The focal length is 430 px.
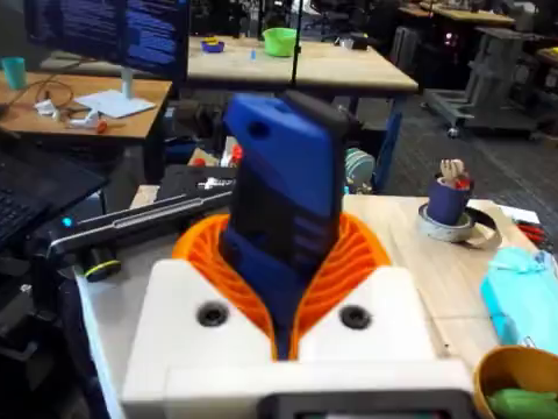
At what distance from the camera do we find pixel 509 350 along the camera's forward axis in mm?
477

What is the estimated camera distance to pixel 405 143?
3.400m

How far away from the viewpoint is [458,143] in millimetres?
3477

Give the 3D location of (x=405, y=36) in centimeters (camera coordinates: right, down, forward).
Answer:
(127.5, -175.2, 430.8)

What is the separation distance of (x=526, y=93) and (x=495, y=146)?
3.013 feet

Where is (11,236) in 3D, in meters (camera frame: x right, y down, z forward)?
(-0.453, 0.046, 0.708)

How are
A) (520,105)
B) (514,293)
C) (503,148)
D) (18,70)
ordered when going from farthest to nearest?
1. (520,105)
2. (503,148)
3. (18,70)
4. (514,293)

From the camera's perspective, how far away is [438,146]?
339.8 cm

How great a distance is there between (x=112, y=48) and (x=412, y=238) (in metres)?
1.166

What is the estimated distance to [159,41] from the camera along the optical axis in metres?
1.342

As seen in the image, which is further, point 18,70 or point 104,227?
point 18,70

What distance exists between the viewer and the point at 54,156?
0.883m

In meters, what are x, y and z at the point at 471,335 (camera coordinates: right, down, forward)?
(0.276, 0.181, 0.618)

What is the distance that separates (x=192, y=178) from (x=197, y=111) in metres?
1.915

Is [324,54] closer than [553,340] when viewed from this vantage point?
No

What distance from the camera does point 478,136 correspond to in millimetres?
3647

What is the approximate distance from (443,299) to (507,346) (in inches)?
7.99

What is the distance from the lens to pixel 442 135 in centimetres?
361.8

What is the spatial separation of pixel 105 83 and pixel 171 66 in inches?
20.66

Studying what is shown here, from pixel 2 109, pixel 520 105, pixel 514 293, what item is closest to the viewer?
pixel 514 293

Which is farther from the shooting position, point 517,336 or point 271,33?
point 271,33

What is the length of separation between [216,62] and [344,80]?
0.655 m

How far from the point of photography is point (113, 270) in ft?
0.755
